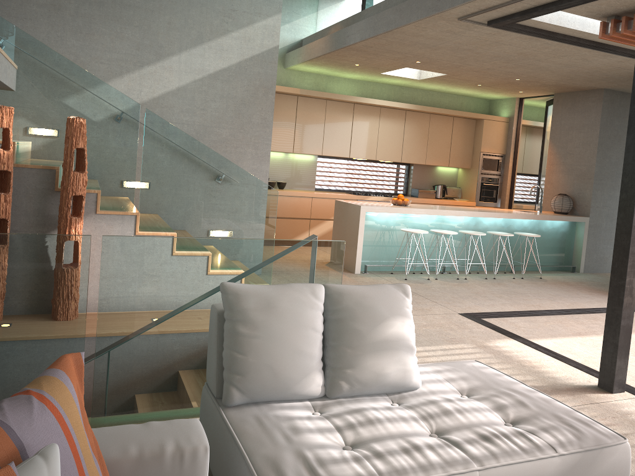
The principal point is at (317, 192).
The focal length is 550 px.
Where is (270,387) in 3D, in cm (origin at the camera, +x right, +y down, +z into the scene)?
(-20, 81, 228)

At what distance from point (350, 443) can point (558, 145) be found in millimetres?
8541

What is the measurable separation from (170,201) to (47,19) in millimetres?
2415

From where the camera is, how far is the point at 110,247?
2.71 m

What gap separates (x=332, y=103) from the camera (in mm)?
9314

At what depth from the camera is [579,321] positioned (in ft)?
18.9

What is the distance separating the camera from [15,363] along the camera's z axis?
2.59 metres

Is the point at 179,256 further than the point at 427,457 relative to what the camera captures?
Yes

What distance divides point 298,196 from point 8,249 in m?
6.53

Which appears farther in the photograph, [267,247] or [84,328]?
[267,247]

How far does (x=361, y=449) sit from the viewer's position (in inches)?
79.5

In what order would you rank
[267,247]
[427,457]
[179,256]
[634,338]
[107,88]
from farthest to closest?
[634,338] > [107,88] > [267,247] > [179,256] > [427,457]

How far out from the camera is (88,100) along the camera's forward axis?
455 centimetres

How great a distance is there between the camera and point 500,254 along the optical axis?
8324mm

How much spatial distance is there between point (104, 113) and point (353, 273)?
12.7ft

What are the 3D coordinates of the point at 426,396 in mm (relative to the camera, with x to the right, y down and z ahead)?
(506, 949, 2535)

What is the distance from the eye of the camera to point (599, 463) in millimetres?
2172

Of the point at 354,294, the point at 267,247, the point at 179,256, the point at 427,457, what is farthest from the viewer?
the point at 267,247

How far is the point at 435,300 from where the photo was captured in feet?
19.9

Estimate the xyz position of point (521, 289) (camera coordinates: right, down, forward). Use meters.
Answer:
(2.63, 1.26, 7.06)

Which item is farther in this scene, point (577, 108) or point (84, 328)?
point (577, 108)

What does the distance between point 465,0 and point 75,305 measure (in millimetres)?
4039

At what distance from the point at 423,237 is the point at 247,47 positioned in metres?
3.56
